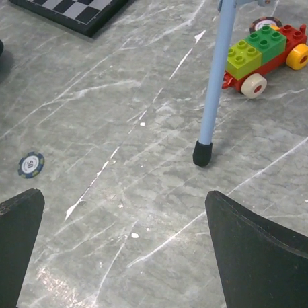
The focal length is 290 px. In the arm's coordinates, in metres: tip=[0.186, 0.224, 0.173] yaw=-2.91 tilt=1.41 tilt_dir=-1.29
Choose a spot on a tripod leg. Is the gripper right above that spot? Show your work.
Tripod leg: at (213, 87)
Spot straight below the gripper: (182, 261)
Gap right in the image ≈ 0.055 m
Gap up in the image ≈ 0.143 m
Image right, in the arm's axes = (cos(yaw), sin(yaw)) = (cos(-2.91), sin(-2.91)) = (-0.973, -0.230)
Image up, in the arm's axes = (-sin(yaw), cos(yaw)) = (0.230, -0.973)
Move = gap right * image right + gap up * image up = 0.055 * (-0.973, -0.230) + 0.143 * (0.230, -0.973) = (-0.021, -0.152) m
New position = tip + move = (0.186, 0.224) + (-0.021, -0.152) = (0.165, 0.072) m
Distance to move = sqrt((-0.021)^2 + (-0.152)^2) = 0.153 m
Lined up (within 0.02 m)? 0.153 >= 0.02, so no
